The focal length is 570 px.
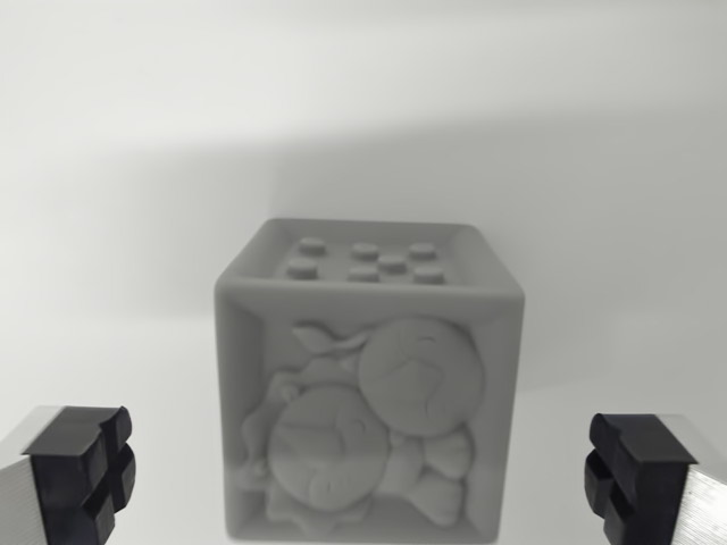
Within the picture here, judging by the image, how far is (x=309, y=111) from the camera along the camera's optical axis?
14.1 cm

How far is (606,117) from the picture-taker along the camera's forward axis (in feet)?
0.46

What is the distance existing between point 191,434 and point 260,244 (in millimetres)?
73

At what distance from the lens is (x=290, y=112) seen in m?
0.14

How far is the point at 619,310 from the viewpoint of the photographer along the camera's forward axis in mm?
155

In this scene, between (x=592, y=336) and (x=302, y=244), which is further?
(x=592, y=336)

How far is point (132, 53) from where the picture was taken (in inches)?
5.42

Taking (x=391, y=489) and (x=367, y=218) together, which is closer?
(x=391, y=489)

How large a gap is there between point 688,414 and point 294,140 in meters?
0.13

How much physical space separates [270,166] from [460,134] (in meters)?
0.05

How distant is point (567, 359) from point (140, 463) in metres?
0.13

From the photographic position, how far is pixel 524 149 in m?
0.14

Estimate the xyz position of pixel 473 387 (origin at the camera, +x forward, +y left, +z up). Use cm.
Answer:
(10.5, -1.8, -2.1)

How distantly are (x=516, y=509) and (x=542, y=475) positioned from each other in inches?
0.54

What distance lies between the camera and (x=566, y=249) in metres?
0.15

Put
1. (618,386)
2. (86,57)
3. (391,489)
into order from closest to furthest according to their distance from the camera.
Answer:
(391,489)
(86,57)
(618,386)

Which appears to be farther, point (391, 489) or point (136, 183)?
point (136, 183)

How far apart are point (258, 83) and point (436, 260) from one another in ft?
0.20

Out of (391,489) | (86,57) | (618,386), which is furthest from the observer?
(618,386)

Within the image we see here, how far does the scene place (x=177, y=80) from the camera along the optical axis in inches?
5.49

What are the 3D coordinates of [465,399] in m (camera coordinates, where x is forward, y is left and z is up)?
(0.106, -0.017, -0.023)

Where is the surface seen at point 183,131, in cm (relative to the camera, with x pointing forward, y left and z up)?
(14.3, 4.7, 3.5)

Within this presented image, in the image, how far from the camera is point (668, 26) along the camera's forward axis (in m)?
0.14
